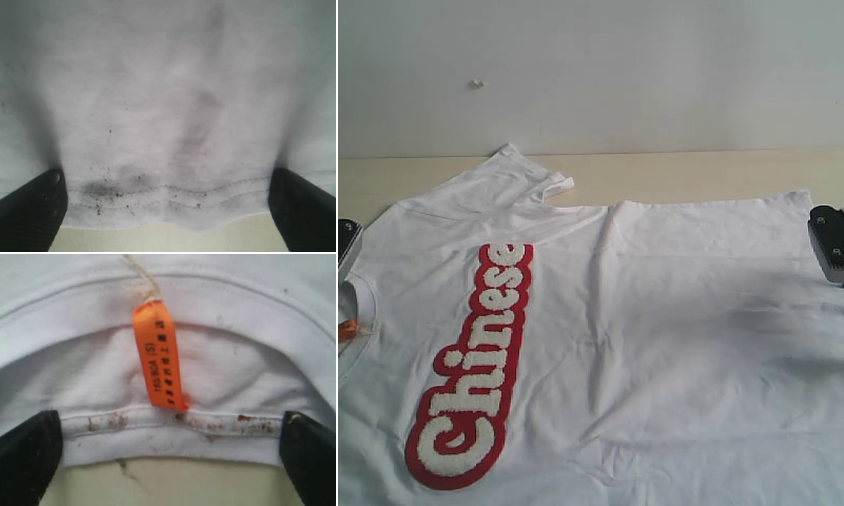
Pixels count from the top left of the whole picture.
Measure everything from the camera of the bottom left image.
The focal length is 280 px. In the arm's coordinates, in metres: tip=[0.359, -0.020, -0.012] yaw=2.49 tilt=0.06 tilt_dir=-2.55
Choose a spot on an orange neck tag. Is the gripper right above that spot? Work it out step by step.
Orange neck tag: pixel (158, 355)
Where the gripper would land: (172, 426)
Error right in the picture ≈ -0.006 m
Error up in the picture ≈ 0.038 m
Picture right, in the arm's axes = (cos(yaw), sin(yaw)) = (cos(2.49), sin(2.49)) = (-0.795, 0.606)
Picture up, in the arm's axes = (-sin(yaw), cos(yaw)) = (-0.606, -0.795)
Move = error right · picture right + error up · picture up = -0.006 · (-0.795, 0.606) + 0.038 · (-0.606, -0.795) = (-0.018, -0.034) m
Target = tip + move = (0.359, -0.020) + (-0.018, -0.034) = (0.341, -0.054) m
Length of the move = √((-0.018)² + (-0.034)²) = 0.038 m
Lined up (within 0.02 m)? 0.038 ≥ 0.02, so no
